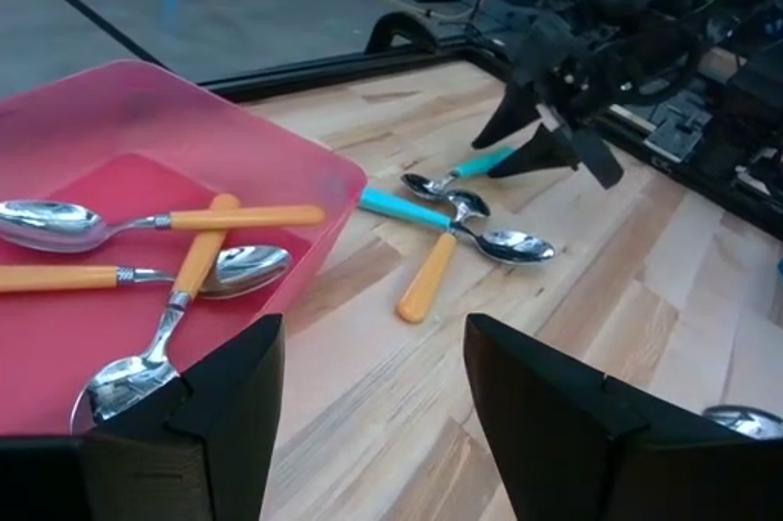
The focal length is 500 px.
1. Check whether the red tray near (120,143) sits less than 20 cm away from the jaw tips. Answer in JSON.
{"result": false}
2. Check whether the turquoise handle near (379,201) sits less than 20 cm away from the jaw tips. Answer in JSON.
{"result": false}
